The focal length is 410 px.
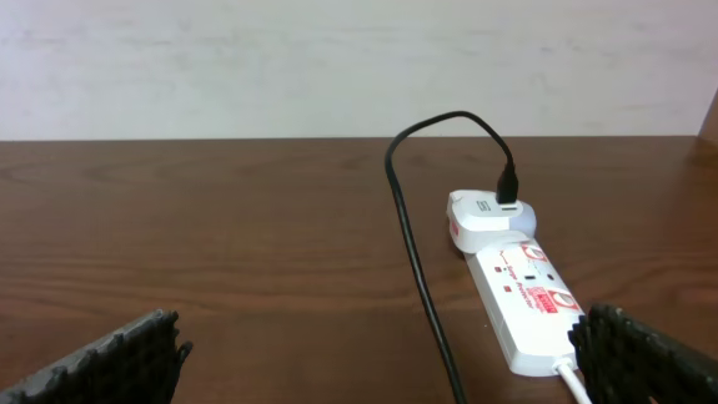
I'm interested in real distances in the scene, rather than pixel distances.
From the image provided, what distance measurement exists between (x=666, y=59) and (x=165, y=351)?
0.716 meters

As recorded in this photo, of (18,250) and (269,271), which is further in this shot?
(18,250)

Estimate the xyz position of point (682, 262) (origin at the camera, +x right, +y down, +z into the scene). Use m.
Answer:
(0.296, 0.055, 0.360)

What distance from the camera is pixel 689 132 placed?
61.8 centimetres

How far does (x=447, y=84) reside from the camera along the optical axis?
580 mm

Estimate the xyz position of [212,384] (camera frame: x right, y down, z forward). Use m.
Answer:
(-0.096, 0.120, 0.267)

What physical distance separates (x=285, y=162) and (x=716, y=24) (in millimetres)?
618

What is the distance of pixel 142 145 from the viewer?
60.5 cm

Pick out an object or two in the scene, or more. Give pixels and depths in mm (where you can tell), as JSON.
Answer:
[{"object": "strip", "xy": [535, 293], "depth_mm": 296}, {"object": "black cable", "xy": [412, 247]}, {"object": "plug", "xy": [487, 217], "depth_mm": 339}]

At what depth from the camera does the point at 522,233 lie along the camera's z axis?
0.341 m

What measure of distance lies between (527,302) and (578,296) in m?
0.069

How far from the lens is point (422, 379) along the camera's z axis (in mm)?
266

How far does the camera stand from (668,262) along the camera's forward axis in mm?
360

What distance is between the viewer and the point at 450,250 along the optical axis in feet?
1.247

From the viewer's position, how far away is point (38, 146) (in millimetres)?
608

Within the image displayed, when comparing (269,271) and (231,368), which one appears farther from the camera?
(269,271)

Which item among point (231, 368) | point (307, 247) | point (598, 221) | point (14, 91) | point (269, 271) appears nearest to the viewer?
point (231, 368)

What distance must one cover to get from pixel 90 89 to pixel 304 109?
294 millimetres
